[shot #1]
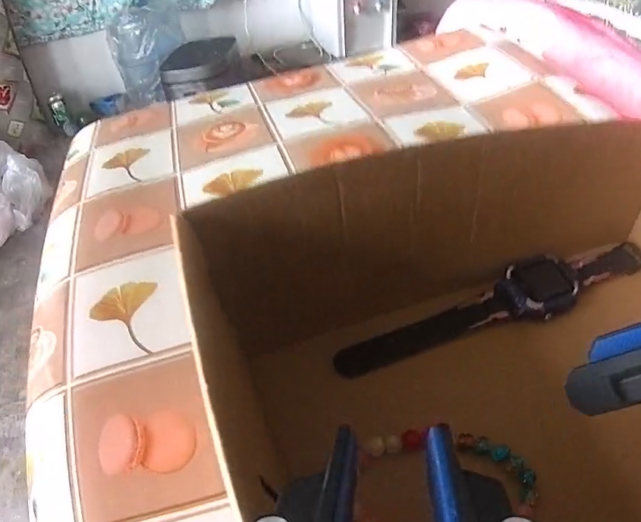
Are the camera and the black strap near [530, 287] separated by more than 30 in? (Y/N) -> N.
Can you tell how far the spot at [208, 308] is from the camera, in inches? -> 7.5 in.
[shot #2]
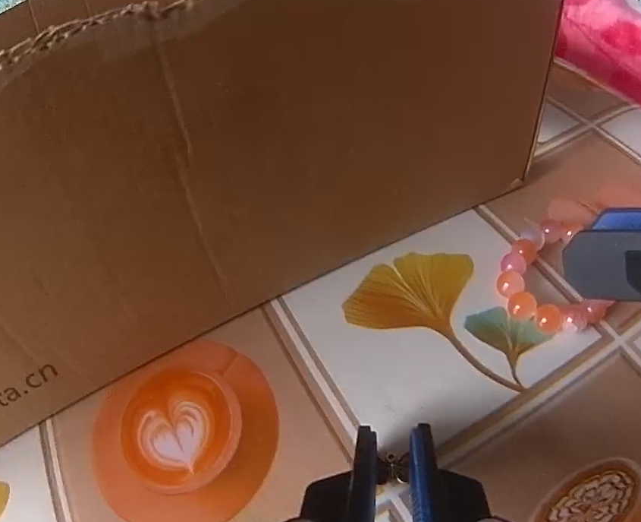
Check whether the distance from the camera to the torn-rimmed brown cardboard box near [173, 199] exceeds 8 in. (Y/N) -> N.
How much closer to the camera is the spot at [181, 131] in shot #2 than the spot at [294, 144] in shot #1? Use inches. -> 12.6 in.
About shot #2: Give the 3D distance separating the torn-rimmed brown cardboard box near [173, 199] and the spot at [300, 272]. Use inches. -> 2.3 in.
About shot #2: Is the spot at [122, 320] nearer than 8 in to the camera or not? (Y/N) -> Y.
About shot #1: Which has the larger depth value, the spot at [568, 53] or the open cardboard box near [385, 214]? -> The spot at [568, 53].
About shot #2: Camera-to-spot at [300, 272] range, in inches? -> 6.5 in.
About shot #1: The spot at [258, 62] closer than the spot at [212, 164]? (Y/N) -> N.
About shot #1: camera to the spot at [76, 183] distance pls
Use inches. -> 16.9 in.
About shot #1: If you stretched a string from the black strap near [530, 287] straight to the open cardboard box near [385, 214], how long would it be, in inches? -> 4.4 in.
